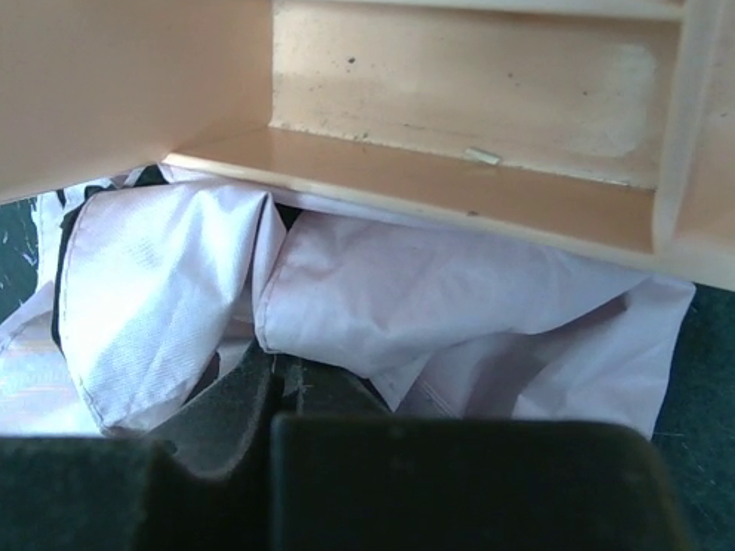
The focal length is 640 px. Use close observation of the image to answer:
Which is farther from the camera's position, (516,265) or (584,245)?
(516,265)

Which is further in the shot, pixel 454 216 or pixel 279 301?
pixel 279 301

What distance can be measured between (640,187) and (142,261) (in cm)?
8.8

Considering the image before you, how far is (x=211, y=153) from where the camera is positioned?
0.113 meters

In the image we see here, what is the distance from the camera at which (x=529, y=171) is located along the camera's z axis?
0.366 ft

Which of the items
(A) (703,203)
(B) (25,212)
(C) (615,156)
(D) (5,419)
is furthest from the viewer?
(B) (25,212)

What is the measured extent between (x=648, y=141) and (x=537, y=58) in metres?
0.022

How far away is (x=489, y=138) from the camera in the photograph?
4.52 inches

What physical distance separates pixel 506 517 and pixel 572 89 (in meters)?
0.089

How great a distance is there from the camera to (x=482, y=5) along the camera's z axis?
0.198 feet

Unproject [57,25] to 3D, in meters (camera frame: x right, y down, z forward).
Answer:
(-0.043, -0.034, 0.084)

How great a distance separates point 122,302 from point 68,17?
53 millimetres

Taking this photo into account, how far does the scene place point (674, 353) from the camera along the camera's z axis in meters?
0.125

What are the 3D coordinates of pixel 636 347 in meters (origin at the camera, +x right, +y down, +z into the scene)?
(0.047, 0.012, 0.116)

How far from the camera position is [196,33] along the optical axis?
10.8cm

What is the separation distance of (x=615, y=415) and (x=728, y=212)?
0.165 feet

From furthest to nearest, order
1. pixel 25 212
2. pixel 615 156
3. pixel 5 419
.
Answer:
1. pixel 25 212
2. pixel 5 419
3. pixel 615 156

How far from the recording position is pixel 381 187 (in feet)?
0.325

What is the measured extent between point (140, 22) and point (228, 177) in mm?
28

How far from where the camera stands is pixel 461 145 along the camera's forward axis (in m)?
0.117

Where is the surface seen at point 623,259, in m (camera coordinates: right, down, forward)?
(0.032, -0.002, 0.081)

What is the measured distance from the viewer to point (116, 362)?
0.393 ft
